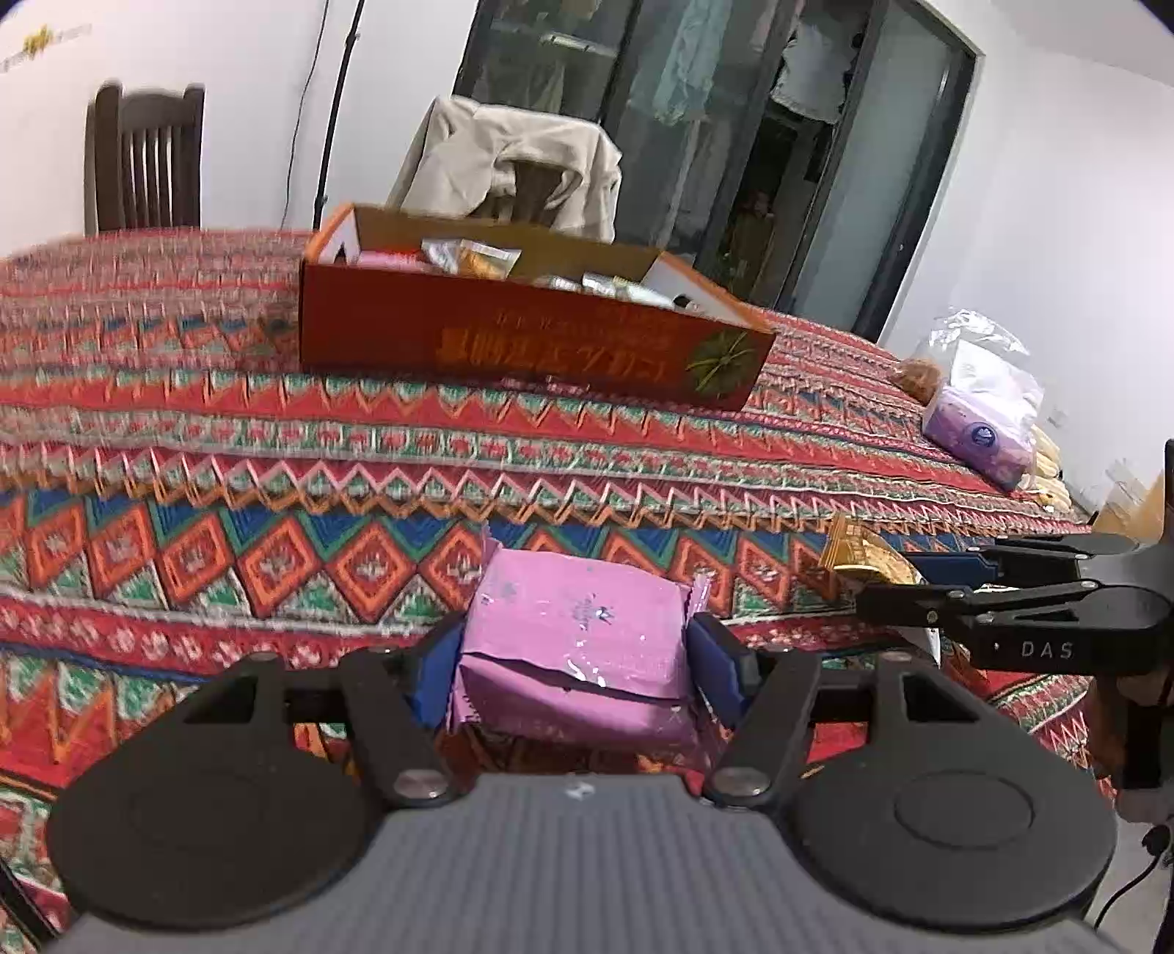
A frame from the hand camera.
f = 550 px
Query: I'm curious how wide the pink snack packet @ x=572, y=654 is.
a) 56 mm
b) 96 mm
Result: a
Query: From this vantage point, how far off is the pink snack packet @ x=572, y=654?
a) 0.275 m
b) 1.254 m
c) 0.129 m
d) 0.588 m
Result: c
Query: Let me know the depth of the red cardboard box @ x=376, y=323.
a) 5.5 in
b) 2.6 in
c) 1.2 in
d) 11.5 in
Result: d
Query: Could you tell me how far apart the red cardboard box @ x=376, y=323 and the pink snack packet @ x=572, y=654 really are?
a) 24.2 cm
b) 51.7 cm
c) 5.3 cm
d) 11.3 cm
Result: a
